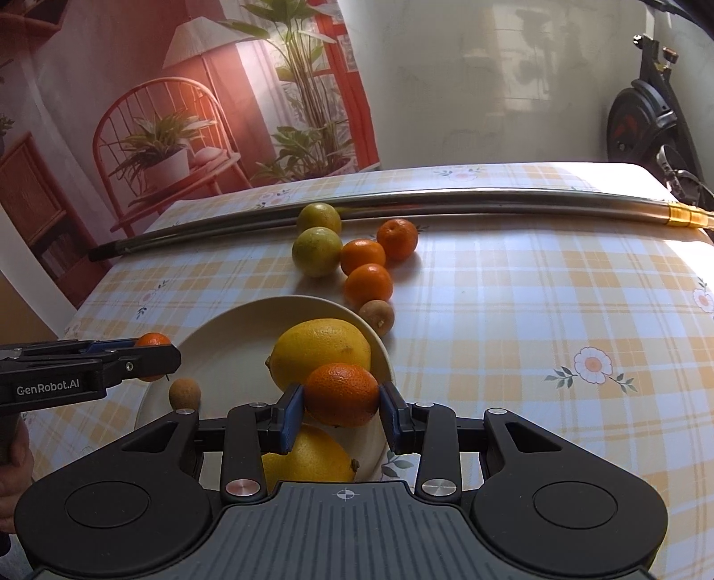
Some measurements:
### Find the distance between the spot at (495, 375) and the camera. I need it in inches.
Maybe 8.1 inches.

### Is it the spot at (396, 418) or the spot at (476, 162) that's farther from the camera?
The spot at (476, 162) is more distant.

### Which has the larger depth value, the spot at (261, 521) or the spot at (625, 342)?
The spot at (625, 342), by depth.

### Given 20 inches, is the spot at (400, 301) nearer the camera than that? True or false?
True.

